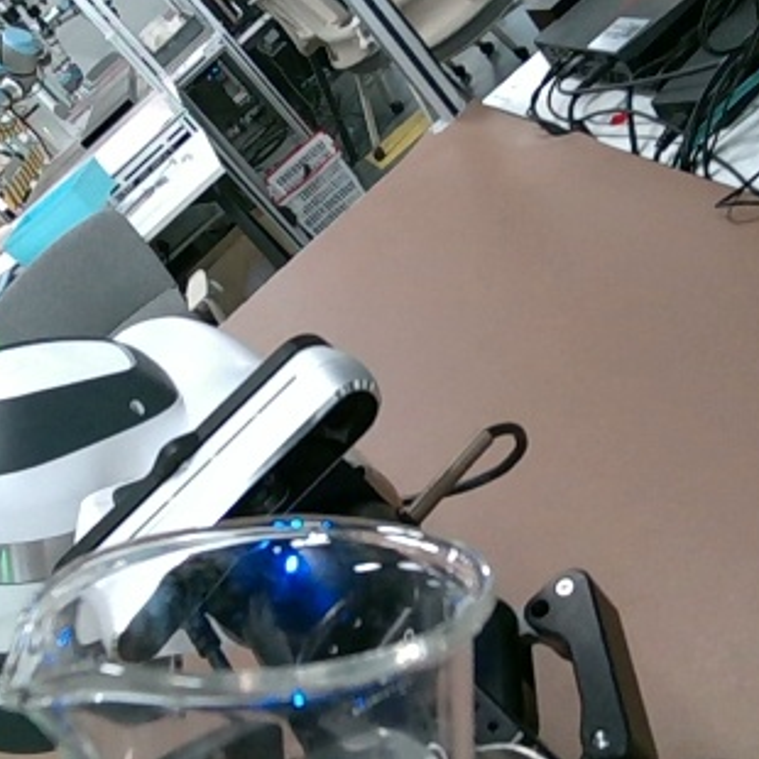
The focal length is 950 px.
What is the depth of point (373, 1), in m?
1.25
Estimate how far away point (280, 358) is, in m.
0.22
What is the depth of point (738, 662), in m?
0.47
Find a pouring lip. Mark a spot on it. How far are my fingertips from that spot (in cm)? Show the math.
Where the fingertips would meet: pixel (308, 718), depth ≈ 16.4 cm
Pouring lip: pixel (47, 686), depth ≈ 10.4 cm
Forward = object depth - fingertip depth = 10.4 - 16.4 = -6.0 cm
Right of the fingertips ≈ -2.5 cm
Down from the fingertips ≈ -2.5 cm
Distance = √(forward² + right² + down²) = √((-6.0)² + (-2.5)² + (-2.5)²) = 7.0 cm
